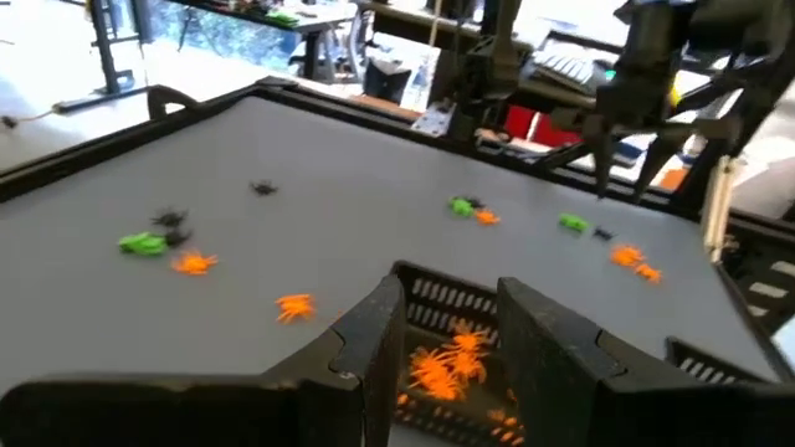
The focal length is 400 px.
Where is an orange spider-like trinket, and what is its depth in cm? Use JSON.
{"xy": [296, 304], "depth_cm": 32.7}
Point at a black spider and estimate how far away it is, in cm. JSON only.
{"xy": [169, 219], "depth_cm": 38.3}
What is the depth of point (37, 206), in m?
0.364
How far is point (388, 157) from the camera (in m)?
0.599
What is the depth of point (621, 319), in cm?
39.5
